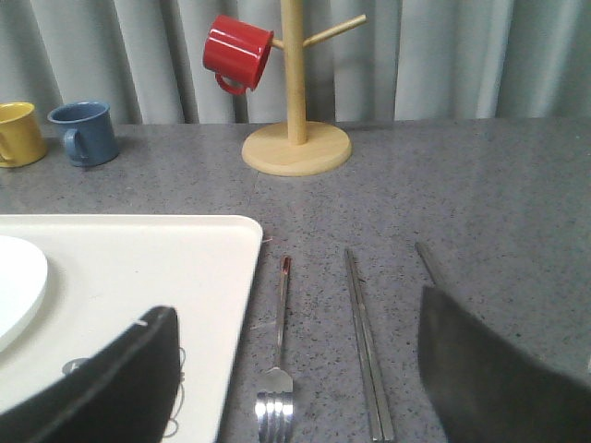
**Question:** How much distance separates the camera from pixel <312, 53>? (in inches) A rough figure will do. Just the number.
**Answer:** 26

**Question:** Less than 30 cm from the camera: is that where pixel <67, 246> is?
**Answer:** No

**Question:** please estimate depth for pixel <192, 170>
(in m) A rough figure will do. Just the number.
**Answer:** 0.59

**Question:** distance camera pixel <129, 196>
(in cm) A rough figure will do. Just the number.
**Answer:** 54

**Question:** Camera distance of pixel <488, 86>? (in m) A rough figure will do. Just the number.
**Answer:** 0.68

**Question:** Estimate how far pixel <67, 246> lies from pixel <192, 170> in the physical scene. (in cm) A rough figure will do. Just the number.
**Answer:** 18

